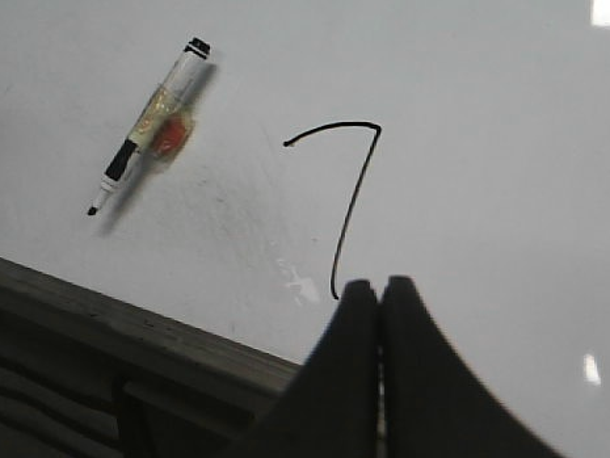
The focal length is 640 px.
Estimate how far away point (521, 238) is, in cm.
33.0
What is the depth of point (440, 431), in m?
0.069
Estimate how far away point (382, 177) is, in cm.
37.1
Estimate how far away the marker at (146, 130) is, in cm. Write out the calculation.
Physical span ≈ 13.6 cm
Endpoints: (90, 214), (205, 43)
Apparent span = √((205 - 90)² + (214 - 43)²) = 206 px
Distance from the camera = focal length × physical span / apparent span = 640 × 13.6 / 206 = 42.3 cm
